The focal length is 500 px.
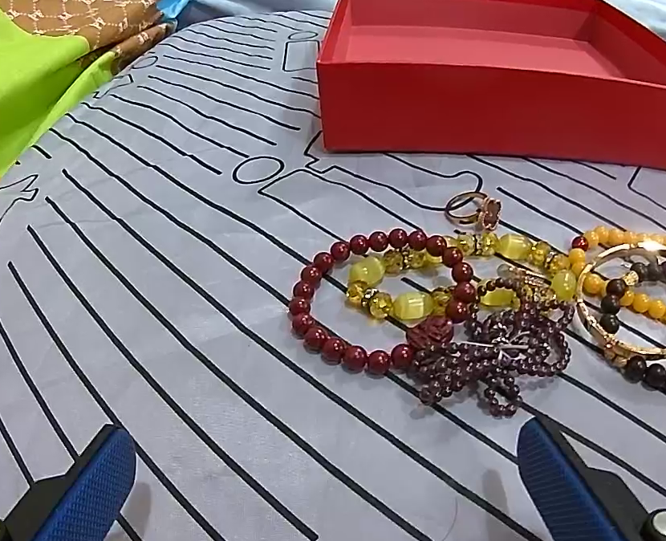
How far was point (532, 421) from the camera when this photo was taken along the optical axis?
10.9 centimetres

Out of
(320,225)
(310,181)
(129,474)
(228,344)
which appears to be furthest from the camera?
(310,181)

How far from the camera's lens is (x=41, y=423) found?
0.471ft

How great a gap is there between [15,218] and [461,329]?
0.759 ft

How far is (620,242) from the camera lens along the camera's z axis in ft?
0.623

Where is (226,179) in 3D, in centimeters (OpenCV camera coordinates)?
(-5.3, -4.6, 24.2)

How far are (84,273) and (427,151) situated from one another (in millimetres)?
176

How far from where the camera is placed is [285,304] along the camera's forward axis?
18.0 centimetres

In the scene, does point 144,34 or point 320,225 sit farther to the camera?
point 144,34

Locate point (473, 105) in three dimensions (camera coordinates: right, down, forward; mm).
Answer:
(68, -80, 223)

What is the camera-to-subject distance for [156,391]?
0.154 meters

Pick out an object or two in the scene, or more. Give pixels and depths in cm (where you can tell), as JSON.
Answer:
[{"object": "small ring", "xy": [475, 211]}, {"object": "empty red box", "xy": [515, 115], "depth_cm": 22.4}, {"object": "grey striped sheet", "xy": [178, 372], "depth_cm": 16.0}, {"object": "dark red bead bracelet", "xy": [322, 323]}]

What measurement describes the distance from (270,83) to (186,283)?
0.196 meters

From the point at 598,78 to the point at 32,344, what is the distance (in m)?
0.278

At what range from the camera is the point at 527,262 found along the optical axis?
19.1 centimetres

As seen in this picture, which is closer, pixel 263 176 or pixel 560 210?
pixel 560 210

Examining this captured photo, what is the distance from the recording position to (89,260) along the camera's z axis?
20.2 cm

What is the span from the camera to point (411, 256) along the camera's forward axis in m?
0.189
